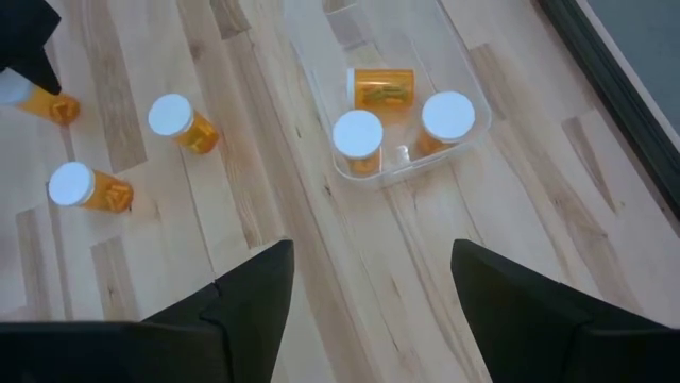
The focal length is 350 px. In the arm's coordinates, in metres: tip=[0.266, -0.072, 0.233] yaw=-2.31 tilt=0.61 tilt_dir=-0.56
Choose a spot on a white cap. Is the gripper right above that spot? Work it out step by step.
White cap: pixel (447, 110)
Where the gripper would land: (382, 270)
Error right in the image ≈ 0.061 m
Error up in the image ≈ 0.135 m
Image right, in the arm's axes = (cos(yaw), sin(yaw)) = (cos(-2.31), sin(-2.31)) = (-0.674, -0.739)
Image up, in the arm's axes = (-sin(yaw), cos(yaw)) = (0.739, -0.674)
Move = error right * image right + error up * image up = 0.061 * (-0.674, -0.739) + 0.135 * (0.739, -0.674) = (0.059, -0.136) m
New position = tip + move = (0.266, -0.072) + (0.059, -0.136) = (0.325, -0.208) m
Length of the move = sqrt(0.059^2 + (-0.136)^2) = 0.148 m
Lined up (within 0.02 m)? 0.148 >= 0.02, so no
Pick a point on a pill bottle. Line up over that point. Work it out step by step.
Pill bottle: pixel (177, 122)
Where the gripper would land: (382, 270)
Error right in the image ≈ -0.196 m
Error up in the image ≈ 0.139 m
Image right, in the arm's axes = (cos(yaw), sin(yaw)) = (cos(-2.31), sin(-2.31)) = (-0.674, -0.739)
Image up, in the arm's axes = (-sin(yaw), cos(yaw)) = (0.739, -0.674)
Move = error right * image right + error up * image up = -0.196 * (-0.674, -0.739) + 0.139 * (0.739, -0.674) = (0.235, 0.051) m
New position = tip + move = (0.266, -0.072) + (0.235, 0.051) = (0.501, -0.021) m
Length of the move = sqrt(0.235^2 + 0.051^2) = 0.240 m
Lined up before the move (within 0.02 m)? 0.240 >= 0.02, so no
